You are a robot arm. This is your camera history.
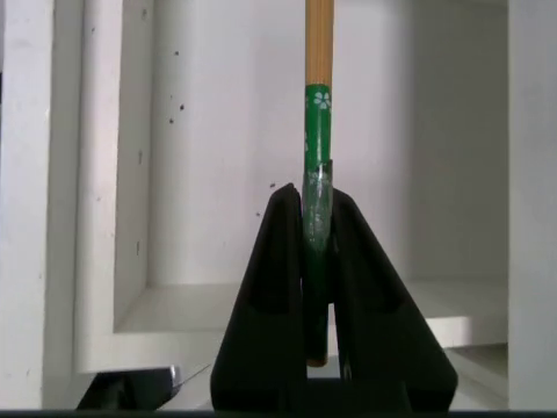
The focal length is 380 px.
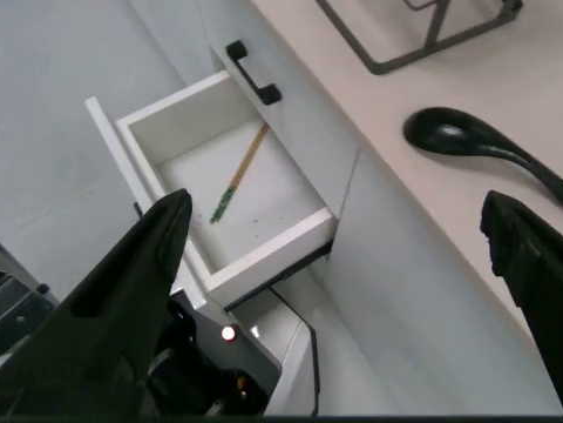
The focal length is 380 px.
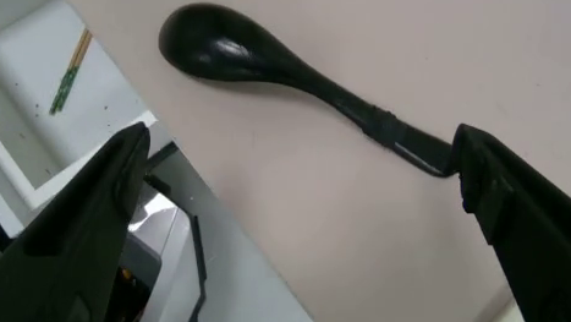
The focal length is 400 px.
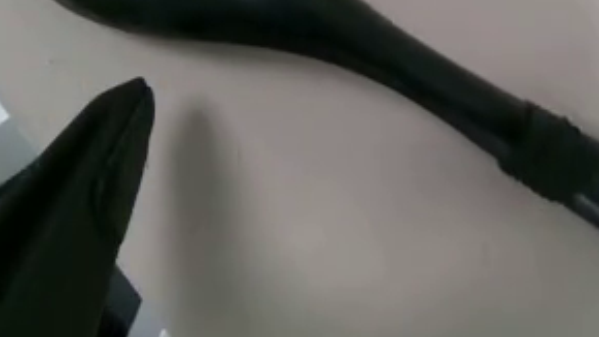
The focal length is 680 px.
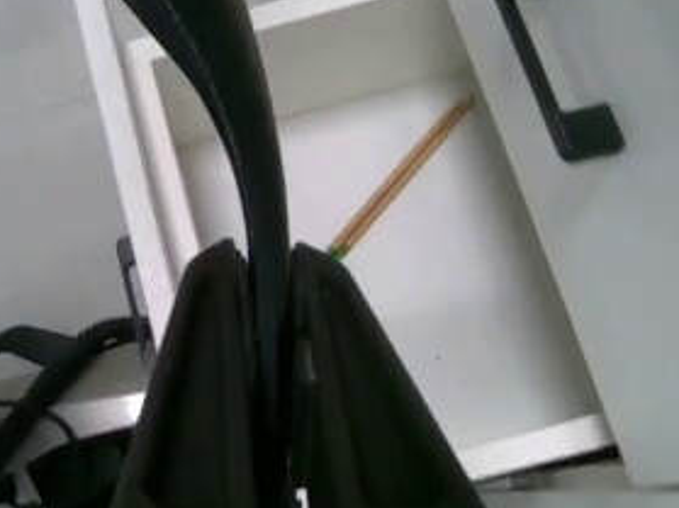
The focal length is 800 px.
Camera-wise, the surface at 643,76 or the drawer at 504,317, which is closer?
Of the surface at 643,76 and the drawer at 504,317, the shallower in depth is the surface at 643,76.
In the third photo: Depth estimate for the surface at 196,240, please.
Measured from the camera, the surface at 196,240 is 70.1 centimetres away.
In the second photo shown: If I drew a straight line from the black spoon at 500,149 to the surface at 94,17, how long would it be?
Measured in 3D, the distance from the black spoon at 500,149 to the surface at 94,17 is 149.6 centimetres.
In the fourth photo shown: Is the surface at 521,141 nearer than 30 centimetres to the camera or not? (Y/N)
Y
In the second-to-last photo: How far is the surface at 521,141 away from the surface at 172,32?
The 3D distance between the surface at 521,141 and the surface at 172,32 comes to 7.0 centimetres.
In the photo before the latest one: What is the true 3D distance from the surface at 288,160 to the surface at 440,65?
The distance separating the surface at 288,160 and the surface at 440,65 is roughly 3.9 centimetres.
